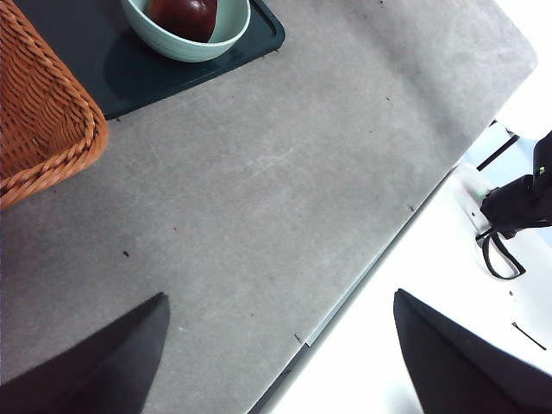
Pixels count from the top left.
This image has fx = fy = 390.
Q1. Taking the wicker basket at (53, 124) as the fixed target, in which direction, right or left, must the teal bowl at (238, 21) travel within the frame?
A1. Left

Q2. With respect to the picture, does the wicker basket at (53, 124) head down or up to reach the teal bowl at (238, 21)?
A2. Up

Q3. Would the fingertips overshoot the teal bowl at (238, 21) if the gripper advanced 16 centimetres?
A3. No

